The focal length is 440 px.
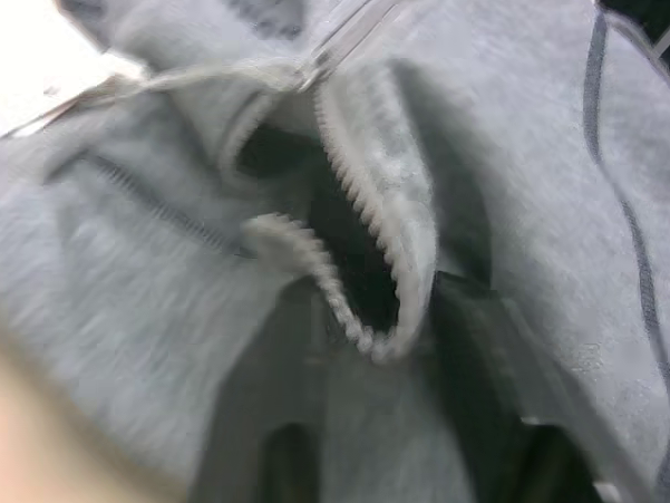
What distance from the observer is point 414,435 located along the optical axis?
81 millimetres

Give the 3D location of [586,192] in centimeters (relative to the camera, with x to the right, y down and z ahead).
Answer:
(5.4, -1.3, 9.5)

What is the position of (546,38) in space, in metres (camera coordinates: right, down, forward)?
(0.055, -0.056, 0.115)

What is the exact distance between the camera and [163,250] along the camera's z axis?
9.8cm

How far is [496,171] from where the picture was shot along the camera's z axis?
8.7cm

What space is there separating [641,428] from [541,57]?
88 mm

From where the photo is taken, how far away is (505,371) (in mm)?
64

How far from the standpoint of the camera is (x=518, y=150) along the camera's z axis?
9.0cm

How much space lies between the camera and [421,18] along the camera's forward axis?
0.343ft

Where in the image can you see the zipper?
(351, 197)

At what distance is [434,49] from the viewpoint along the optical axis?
3.87 inches

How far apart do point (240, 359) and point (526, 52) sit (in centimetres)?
10.0

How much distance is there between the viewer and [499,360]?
6.6cm

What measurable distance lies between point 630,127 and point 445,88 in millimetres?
58

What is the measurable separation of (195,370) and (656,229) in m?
0.107
